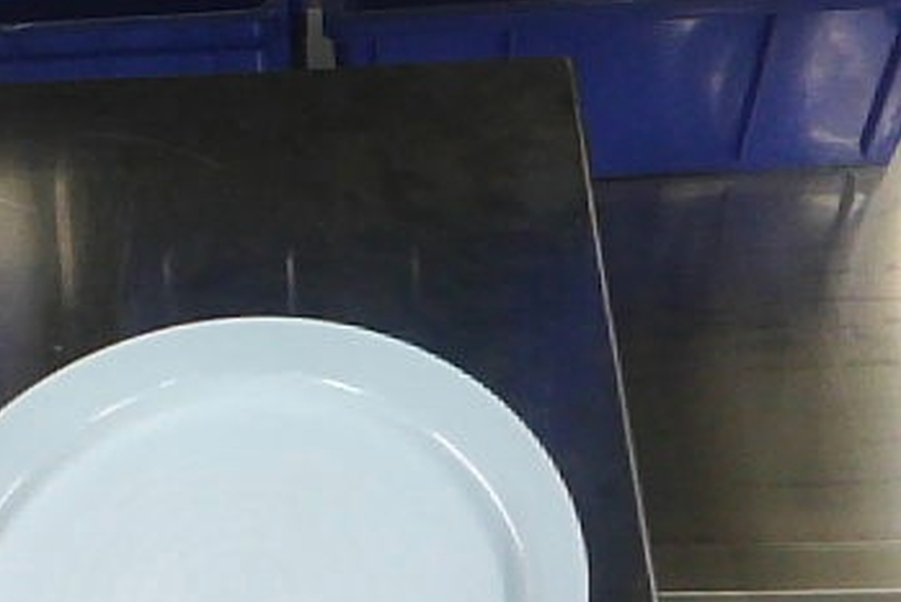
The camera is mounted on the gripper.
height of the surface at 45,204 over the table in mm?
Its height is 0 millimeters.
